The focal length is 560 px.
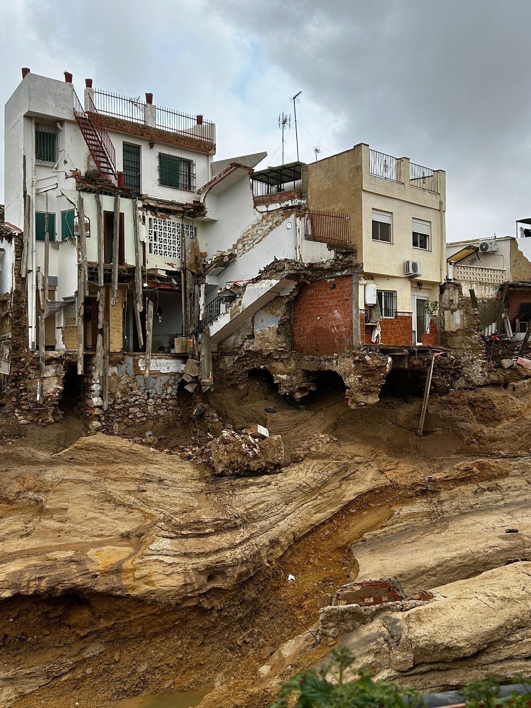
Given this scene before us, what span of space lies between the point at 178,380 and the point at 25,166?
908 centimetres

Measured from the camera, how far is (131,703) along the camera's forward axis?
892 centimetres

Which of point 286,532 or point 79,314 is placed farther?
point 79,314

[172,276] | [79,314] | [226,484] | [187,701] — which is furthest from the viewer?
[172,276]

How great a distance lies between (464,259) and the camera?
1183 inches

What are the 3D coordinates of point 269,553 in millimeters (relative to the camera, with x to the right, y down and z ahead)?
(77, 4047, 11457)

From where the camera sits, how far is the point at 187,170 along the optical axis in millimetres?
22799

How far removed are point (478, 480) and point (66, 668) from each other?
9.80 metres

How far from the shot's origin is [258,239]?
20.7 m

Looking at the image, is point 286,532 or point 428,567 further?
point 286,532

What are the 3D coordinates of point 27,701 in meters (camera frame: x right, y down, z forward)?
(-3.68, 5.37, 8.79)

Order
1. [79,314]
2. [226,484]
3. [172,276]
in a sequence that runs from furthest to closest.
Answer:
1. [172,276]
2. [79,314]
3. [226,484]

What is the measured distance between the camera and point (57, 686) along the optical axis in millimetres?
9079

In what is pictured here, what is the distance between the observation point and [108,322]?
64.1 ft

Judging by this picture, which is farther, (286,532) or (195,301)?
(195,301)

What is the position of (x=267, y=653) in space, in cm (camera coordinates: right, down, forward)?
(3, 505, 957)

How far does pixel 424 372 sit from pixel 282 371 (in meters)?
5.58

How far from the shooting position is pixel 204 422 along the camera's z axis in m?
19.6

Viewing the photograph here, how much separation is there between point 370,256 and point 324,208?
8.60ft

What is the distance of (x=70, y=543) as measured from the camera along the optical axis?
35.2 ft

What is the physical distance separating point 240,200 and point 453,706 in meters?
20.4

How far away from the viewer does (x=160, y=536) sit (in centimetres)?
1088

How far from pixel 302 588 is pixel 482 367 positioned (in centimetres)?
1478
